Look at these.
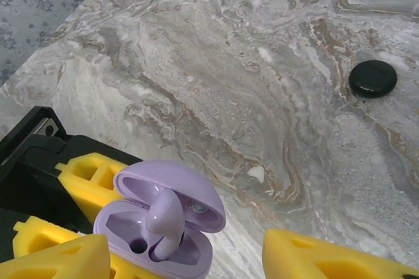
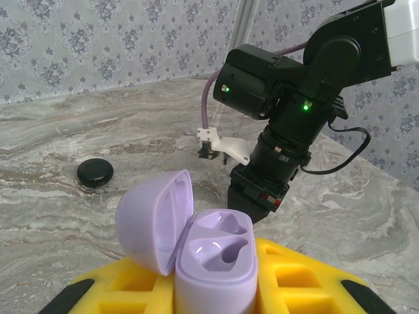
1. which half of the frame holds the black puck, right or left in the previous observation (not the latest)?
Right.
